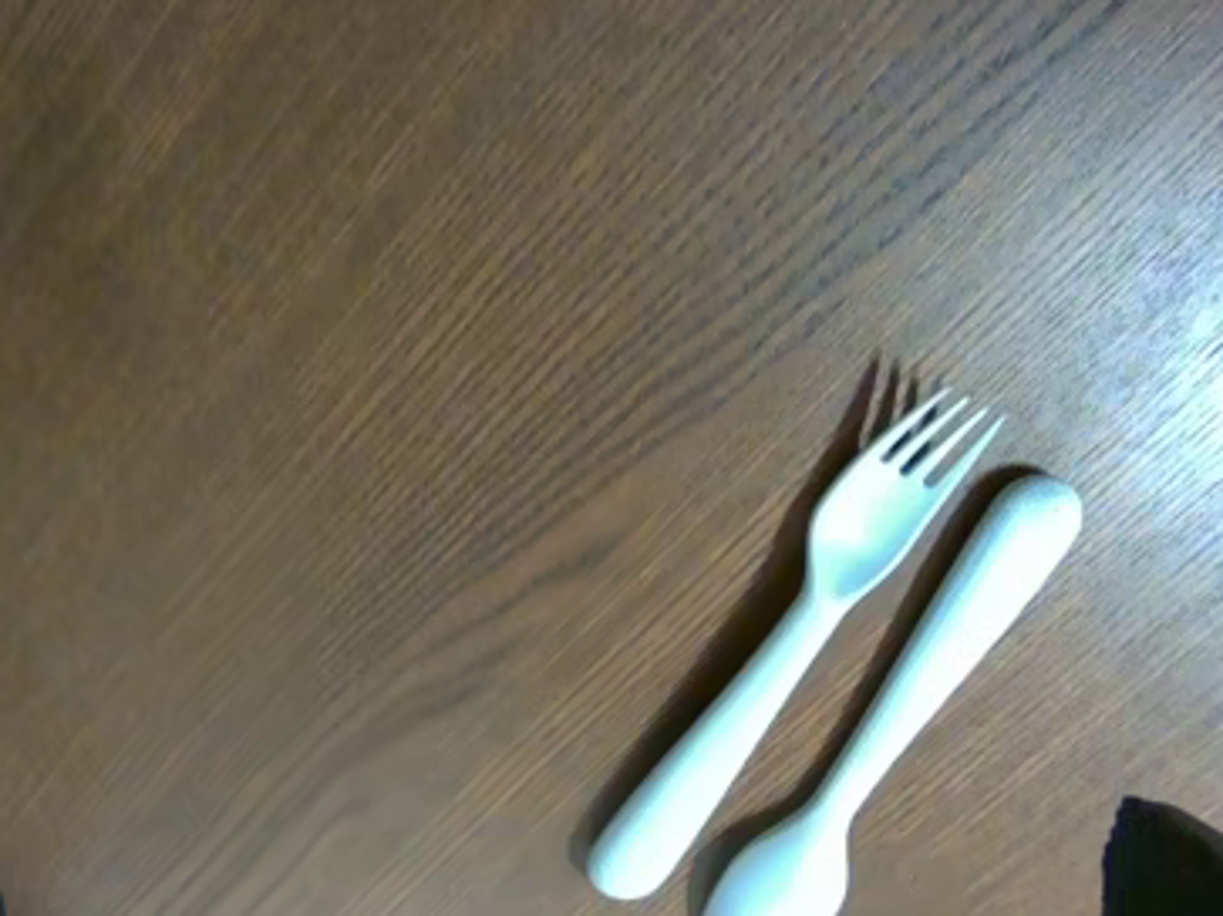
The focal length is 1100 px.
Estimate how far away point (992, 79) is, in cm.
22.7
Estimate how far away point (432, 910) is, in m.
0.304
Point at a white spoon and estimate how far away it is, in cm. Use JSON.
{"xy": [783, 880], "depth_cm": 29.1}
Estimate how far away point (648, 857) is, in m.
0.288
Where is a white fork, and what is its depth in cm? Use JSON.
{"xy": [881, 503], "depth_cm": 25.4}
